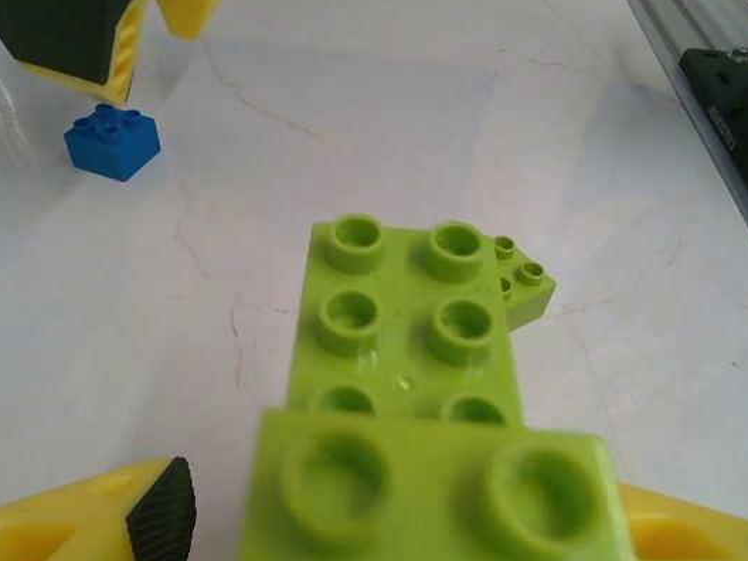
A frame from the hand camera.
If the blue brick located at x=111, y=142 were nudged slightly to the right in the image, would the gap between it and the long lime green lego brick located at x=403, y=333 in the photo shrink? yes
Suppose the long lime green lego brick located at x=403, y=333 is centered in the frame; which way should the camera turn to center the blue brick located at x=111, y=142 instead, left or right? left
